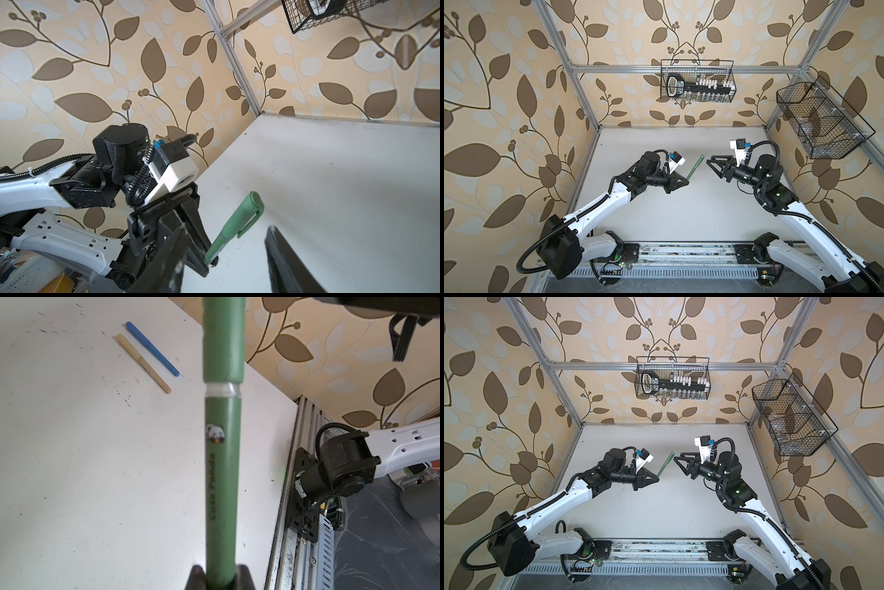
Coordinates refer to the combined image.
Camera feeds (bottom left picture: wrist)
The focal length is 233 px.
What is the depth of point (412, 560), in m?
0.547
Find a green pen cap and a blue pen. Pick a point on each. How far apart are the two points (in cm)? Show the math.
Green pen cap: at (225, 311), depth ~ 6.3 cm
Blue pen: at (152, 348), depth ~ 45.8 cm
Gap in the image plane ~ 19.8 cm
Depth gap = 45.8 - 6.3 = 39.5 cm
Total distance = sqrt(gap in the image plane**2 + depth gap**2) = sqrt(19.8**2 + 39.5**2) = 44.2 cm
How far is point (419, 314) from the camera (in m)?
0.117
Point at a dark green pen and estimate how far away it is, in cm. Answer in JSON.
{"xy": [221, 473], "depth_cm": 7.1}
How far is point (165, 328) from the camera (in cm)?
52.2
